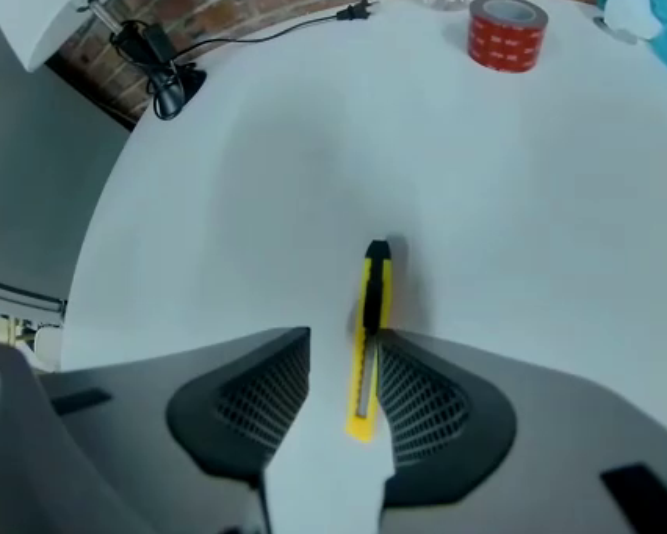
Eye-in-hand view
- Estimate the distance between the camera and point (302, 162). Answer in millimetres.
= 168
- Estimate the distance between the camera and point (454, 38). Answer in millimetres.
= 137
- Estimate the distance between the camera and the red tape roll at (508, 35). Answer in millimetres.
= 86
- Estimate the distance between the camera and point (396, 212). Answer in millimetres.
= 138
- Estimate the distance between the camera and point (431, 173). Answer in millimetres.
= 133
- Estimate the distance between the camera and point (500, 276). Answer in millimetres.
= 112
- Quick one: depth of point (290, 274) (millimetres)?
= 157
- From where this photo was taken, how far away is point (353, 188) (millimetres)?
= 151
